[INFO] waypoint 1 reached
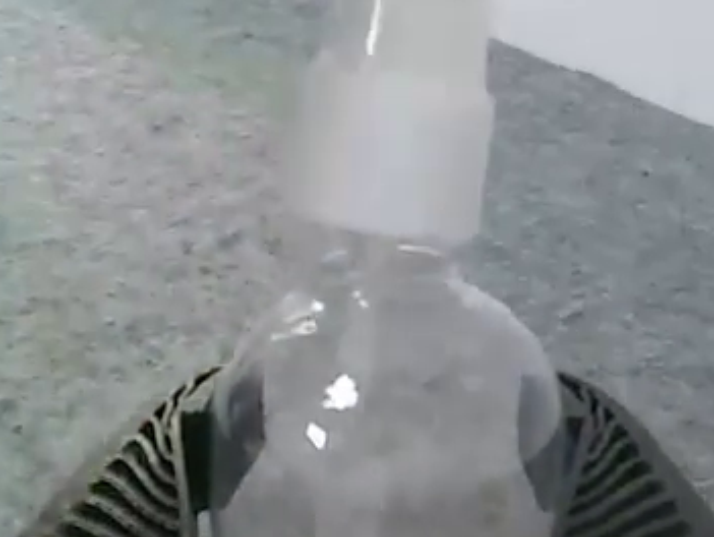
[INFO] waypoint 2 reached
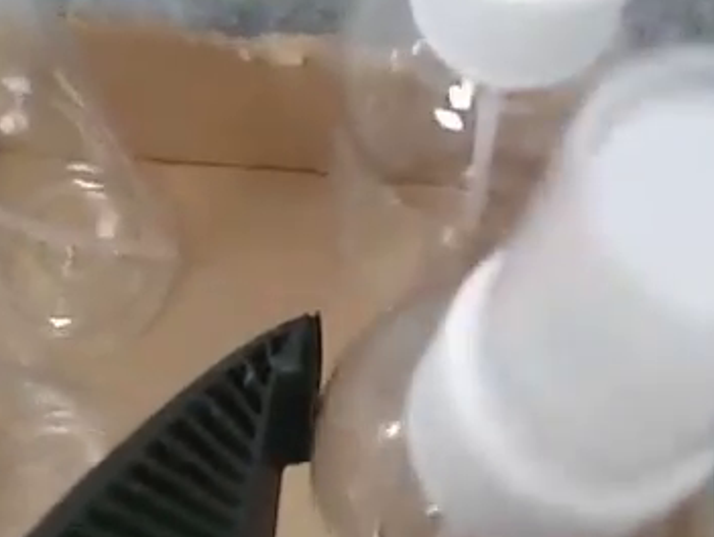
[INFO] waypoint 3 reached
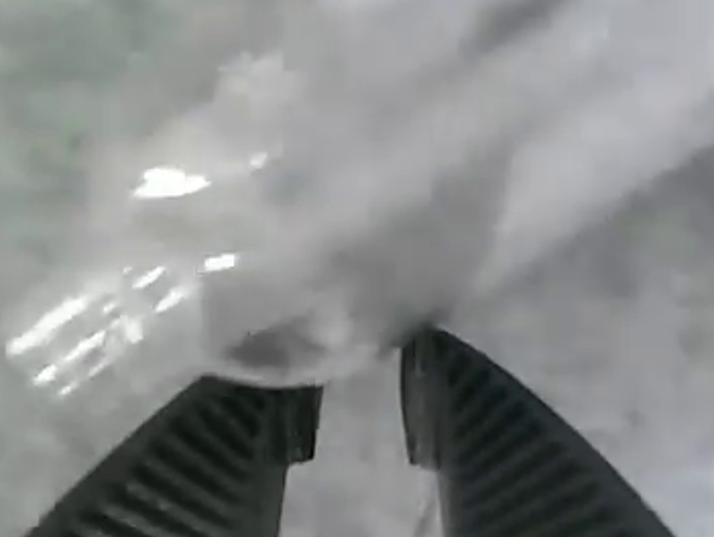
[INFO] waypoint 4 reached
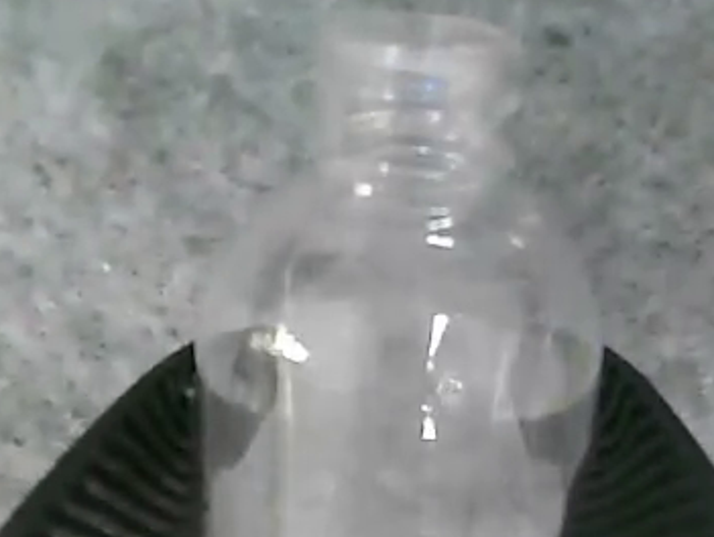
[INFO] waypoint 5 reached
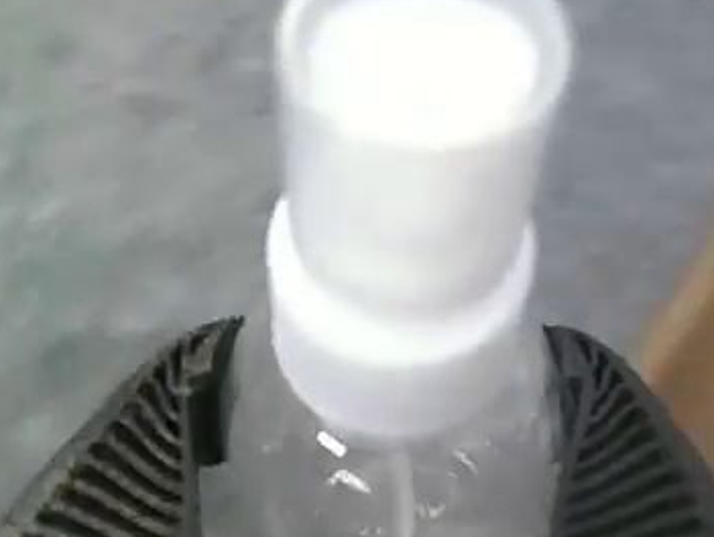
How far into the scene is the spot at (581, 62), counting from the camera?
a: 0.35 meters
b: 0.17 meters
a

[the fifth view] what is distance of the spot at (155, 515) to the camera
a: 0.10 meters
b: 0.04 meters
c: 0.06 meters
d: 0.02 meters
a

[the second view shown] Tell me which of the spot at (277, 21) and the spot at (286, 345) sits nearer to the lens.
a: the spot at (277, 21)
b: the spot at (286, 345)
b

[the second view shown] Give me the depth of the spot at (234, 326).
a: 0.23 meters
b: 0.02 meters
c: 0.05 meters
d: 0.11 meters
a

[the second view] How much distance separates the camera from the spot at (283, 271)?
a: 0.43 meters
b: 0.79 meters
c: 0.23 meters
c

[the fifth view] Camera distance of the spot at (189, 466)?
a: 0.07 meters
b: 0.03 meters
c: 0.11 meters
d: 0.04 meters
c

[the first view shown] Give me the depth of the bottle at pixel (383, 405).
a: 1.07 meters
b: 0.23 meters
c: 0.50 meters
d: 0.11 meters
d

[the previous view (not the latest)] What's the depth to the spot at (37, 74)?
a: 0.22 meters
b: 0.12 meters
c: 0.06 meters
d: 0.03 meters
b

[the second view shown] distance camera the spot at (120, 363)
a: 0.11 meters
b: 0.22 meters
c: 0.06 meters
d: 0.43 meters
b

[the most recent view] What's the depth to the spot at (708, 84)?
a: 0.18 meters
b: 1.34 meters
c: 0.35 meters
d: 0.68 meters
c

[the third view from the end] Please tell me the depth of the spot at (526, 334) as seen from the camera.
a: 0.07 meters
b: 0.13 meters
b

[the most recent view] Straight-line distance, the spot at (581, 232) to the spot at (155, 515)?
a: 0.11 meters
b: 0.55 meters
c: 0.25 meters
c

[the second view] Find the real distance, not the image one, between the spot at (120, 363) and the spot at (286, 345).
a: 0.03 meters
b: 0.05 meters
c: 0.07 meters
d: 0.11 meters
d

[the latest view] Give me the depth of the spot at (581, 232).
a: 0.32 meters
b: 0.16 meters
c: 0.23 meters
a

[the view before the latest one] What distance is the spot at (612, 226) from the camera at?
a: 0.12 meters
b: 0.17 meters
a

